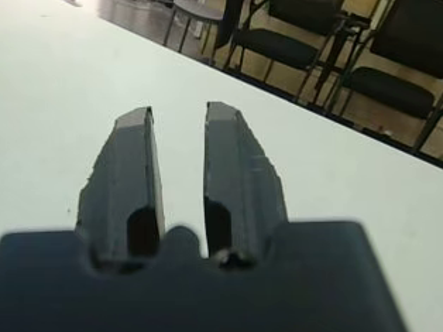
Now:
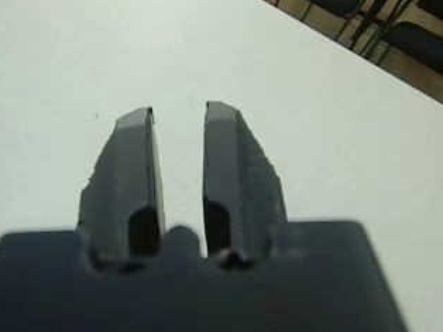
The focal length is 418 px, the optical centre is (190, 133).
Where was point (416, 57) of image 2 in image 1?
[378, 98]
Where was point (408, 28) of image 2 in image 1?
[365, 73]
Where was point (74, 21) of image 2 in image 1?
[42, 120]
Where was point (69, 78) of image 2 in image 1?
[40, 178]
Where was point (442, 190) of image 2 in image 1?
[407, 236]
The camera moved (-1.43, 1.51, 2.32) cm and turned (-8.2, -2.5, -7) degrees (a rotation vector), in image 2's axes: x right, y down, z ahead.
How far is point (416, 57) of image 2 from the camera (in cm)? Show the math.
In image 1: (378, 98)
Lens distortion: small
Without the rotation = (378, 98) rotated by (8.2, 2.5, 7) degrees = (411, 61)
Disparity in x = 411 - 416 = -5 px, too small to triangulate
Estimated depth ≈ 206.4 cm
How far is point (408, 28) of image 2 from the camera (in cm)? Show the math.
In image 1: (365, 73)
Lens distortion: small
Without the rotation = (365, 73) rotated by (8.2, 2.5, 7) degrees = (402, 33)
Disparity in x = 402 - 408 = -6 px, too small to triangulate
Estimated depth ≈ 222.4 cm
